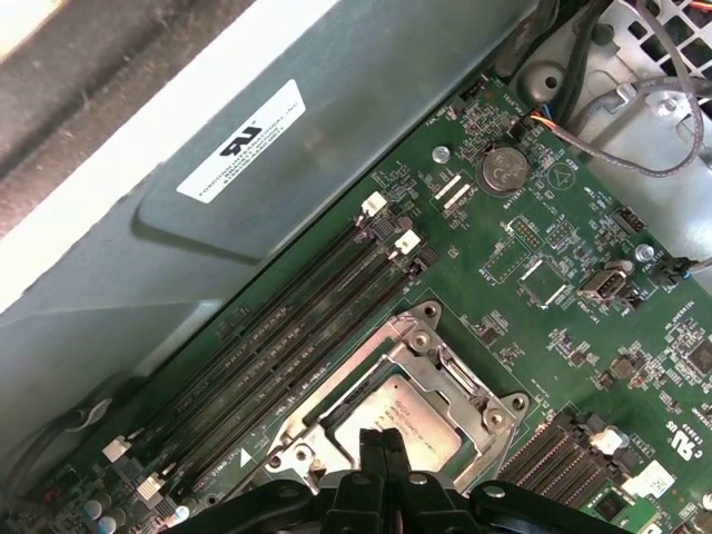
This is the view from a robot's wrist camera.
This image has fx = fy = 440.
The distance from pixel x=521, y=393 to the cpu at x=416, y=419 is forty-eight millimetres.
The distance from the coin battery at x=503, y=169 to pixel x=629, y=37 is ninety-four millimetres.
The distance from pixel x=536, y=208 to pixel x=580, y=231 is twenty-two millimetres.
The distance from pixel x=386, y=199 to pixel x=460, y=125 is forty-seven millimetres.
